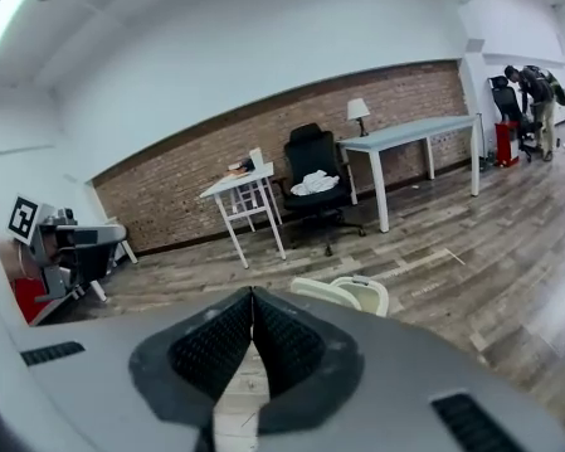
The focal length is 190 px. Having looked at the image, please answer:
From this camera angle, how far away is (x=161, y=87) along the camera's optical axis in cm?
148.6

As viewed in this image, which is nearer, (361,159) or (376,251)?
(376,251)

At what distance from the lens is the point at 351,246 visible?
1573mm

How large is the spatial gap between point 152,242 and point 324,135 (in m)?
2.67

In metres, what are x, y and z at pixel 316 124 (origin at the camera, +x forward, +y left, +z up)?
(1.739, -0.365, 1.004)

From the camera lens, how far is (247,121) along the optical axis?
1839mm

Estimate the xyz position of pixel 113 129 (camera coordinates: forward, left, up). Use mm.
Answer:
(1609, 2077, 1152)

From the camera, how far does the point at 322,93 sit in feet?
5.77

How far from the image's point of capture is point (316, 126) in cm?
173.9

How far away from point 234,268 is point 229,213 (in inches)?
31.75

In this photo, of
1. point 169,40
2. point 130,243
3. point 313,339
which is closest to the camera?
point 313,339

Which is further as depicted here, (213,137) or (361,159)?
(361,159)

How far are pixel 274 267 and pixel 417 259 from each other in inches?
41.51

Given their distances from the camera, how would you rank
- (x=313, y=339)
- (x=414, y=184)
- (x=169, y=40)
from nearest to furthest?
(x=313, y=339) < (x=169, y=40) < (x=414, y=184)

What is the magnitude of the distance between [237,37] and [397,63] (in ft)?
5.82

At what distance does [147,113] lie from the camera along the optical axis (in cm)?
159.4

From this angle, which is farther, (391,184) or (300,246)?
(391,184)

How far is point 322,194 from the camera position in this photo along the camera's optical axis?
1.49 m

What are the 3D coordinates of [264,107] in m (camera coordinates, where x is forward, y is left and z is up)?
(1.788, 0.162, 1.260)

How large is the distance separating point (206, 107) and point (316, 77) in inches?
47.00

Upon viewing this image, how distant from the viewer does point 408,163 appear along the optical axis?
211.6 centimetres

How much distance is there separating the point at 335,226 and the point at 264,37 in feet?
6.64

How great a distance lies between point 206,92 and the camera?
61.95 inches
